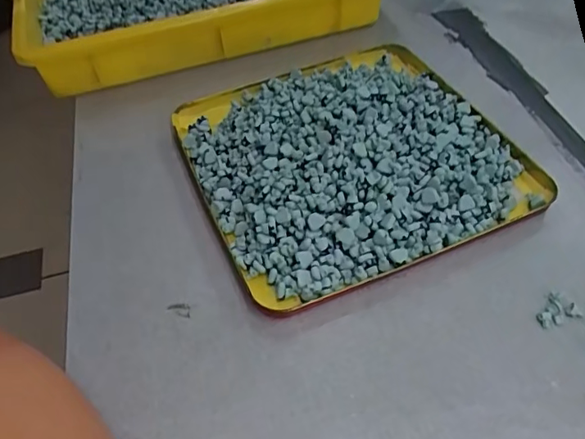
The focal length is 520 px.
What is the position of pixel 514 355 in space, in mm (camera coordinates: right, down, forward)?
(133, 82, 314)

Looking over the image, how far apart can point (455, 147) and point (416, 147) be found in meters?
0.03

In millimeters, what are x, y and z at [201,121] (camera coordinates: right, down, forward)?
(-79, -86, 458)

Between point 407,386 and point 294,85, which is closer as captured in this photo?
point 407,386

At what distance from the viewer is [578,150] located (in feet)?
1.38

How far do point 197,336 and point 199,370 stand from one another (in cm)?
2.4

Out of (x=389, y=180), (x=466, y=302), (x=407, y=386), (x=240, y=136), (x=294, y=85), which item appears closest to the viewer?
(x=407, y=386)

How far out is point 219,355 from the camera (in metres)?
0.33

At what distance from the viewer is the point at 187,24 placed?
1.579 ft

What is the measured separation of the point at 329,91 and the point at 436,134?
9.6 centimetres

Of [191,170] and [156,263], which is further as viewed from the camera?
[191,170]

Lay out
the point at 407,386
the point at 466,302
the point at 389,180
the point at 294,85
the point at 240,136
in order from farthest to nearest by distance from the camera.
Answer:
the point at 294,85, the point at 240,136, the point at 389,180, the point at 466,302, the point at 407,386

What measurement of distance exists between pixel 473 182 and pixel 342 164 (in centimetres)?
9.5

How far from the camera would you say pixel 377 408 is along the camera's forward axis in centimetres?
30.1

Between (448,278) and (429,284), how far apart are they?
0.01 m

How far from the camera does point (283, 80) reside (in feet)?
1.59

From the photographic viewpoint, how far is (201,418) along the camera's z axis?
0.30 m

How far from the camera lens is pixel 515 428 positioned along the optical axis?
28.8cm

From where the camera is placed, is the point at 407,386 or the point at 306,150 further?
the point at 306,150

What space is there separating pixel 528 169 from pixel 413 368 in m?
0.19

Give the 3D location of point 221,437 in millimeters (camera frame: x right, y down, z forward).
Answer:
(-40, 123, 294)

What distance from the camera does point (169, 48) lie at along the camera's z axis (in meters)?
0.50

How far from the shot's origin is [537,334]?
0.32 meters
